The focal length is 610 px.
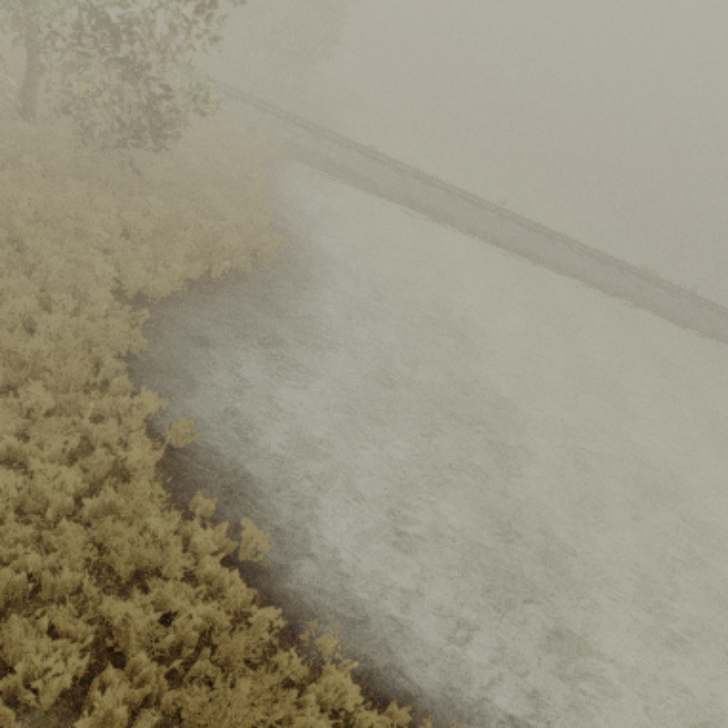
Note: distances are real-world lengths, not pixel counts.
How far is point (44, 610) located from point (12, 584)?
17.4 inches

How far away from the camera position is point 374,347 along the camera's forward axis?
15480 millimetres

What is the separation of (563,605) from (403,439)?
4152 millimetres

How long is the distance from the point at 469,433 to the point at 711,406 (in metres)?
15.8

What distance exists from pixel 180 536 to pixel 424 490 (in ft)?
18.2

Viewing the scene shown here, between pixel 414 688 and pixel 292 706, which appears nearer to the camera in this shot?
pixel 292 706

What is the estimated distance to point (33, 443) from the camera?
7107 millimetres

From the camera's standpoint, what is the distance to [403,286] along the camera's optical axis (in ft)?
67.2

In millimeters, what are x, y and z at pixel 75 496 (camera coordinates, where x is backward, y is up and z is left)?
(-7184, -1674, 3693)

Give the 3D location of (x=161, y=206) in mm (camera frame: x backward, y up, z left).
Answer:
(-15601, 3952, 5221)

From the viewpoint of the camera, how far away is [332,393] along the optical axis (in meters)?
12.7

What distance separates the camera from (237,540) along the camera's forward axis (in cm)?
792

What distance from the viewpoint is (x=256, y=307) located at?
1423 centimetres

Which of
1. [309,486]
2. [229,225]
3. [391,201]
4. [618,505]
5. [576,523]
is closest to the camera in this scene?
[309,486]

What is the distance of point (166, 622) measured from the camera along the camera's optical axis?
6.32 meters

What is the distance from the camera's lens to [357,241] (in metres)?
22.4

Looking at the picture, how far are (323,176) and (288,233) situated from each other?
9388mm

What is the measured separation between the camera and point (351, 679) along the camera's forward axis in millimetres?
6890

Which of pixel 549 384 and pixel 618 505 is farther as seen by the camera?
pixel 549 384

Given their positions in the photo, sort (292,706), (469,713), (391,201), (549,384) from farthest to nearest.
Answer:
(391,201)
(549,384)
(469,713)
(292,706)

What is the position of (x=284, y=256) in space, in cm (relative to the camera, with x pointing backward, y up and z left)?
(-1774, 297, 234)

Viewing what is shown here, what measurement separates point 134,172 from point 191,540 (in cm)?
1213

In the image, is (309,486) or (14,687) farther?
(309,486)
